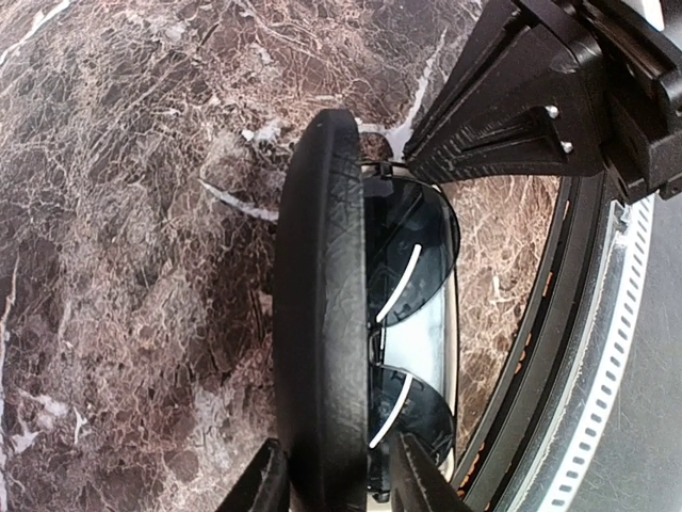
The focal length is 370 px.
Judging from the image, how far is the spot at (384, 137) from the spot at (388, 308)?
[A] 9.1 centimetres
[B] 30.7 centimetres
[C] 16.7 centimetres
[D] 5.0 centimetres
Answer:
A
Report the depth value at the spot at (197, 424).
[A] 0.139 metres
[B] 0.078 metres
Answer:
A
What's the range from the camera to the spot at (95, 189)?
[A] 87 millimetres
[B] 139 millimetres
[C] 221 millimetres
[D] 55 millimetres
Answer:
B
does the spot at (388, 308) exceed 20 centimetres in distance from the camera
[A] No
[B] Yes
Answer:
A
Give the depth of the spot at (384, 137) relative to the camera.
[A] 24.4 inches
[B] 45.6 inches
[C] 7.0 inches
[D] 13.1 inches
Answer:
C
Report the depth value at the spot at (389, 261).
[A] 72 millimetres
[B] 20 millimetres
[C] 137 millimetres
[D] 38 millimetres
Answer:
C
